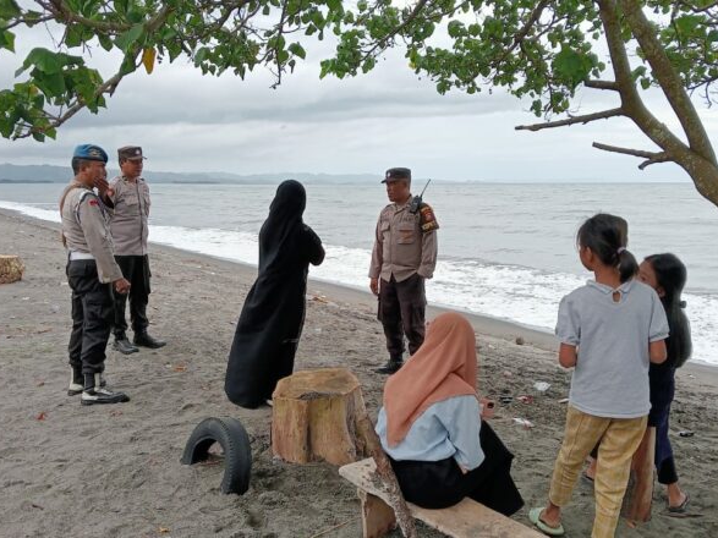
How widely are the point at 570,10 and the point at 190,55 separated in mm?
2990

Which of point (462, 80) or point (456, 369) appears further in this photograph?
point (462, 80)

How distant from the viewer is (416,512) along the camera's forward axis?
10.2 feet

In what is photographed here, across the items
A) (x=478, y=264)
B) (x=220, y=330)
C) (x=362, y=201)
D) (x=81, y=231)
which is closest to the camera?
(x=81, y=231)

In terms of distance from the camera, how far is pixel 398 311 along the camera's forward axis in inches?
259

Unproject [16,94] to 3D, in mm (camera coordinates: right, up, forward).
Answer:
(-1382, 703, 2546)

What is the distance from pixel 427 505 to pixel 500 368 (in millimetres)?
4352

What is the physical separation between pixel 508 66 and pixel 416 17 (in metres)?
0.98

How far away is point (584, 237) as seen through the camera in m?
3.08

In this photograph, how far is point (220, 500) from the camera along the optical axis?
3783 mm

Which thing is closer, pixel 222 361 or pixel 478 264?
pixel 222 361

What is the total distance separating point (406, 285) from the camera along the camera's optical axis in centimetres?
631

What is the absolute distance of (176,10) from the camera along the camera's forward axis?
3.78 meters

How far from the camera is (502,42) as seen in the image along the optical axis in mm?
5596

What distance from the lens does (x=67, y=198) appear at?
200 inches

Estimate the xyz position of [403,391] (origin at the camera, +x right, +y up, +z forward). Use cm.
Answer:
(22, -62, 323)

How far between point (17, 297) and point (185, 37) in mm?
7435

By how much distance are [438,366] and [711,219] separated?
36266 millimetres

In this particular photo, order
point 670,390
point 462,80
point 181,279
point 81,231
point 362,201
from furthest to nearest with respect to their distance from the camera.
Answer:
point 362,201, point 181,279, point 462,80, point 81,231, point 670,390

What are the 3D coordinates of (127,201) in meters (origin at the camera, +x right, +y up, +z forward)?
(-2.42, 0.71, 6.64)

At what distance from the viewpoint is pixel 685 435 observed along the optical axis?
537cm

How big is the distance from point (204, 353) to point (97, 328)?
2.13 m

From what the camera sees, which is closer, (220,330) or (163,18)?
(163,18)
